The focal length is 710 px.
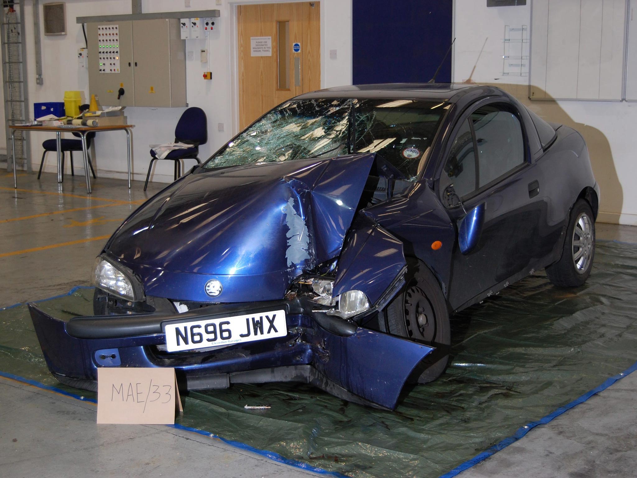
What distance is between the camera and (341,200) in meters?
2.96

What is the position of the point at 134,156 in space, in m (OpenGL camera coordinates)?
(-2.83, 1.26, -10.96)

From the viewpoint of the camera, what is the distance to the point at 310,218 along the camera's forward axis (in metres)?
2.96

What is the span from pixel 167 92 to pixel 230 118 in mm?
1015

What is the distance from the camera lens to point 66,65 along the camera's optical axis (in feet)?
38.1

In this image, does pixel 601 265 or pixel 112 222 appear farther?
pixel 112 222

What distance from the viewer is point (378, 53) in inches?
334

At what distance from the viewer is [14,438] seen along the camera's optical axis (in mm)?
2805

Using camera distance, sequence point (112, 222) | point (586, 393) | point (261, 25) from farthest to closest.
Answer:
point (261, 25)
point (112, 222)
point (586, 393)

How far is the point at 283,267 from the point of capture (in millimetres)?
2895

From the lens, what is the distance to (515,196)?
374cm

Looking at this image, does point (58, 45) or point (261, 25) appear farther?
point (58, 45)

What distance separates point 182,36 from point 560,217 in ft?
23.5

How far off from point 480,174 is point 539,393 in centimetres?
113

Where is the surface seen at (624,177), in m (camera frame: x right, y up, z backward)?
(3.09, 0.62, -7.21)

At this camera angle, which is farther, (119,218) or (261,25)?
(261,25)

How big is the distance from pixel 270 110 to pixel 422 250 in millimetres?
1602

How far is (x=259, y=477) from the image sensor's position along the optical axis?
2451 millimetres

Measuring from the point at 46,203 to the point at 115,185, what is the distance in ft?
5.97

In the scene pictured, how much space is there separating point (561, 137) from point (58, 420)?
336 cm

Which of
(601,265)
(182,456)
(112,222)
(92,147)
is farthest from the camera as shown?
(92,147)

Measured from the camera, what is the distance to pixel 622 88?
697 cm

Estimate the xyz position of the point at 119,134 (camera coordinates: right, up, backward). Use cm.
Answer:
(-309, 162, -1110)
